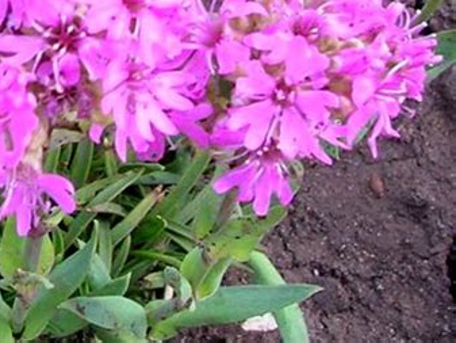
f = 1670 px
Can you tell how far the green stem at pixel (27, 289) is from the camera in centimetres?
Somewhere near 27.5 cm.
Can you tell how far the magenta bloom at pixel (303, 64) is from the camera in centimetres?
Somewhere near 23.1 cm.
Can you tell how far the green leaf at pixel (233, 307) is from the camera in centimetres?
Somewhere near 29.6 cm.
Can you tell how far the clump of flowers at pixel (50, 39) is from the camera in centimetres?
Somewhere near 22.3 cm.
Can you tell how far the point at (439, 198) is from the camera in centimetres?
Somewhere near 38.7 cm.
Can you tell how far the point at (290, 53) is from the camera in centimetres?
Somewhere near 23.2 cm.
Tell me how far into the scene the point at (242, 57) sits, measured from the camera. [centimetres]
It's roughly 23.6 cm from the lens.
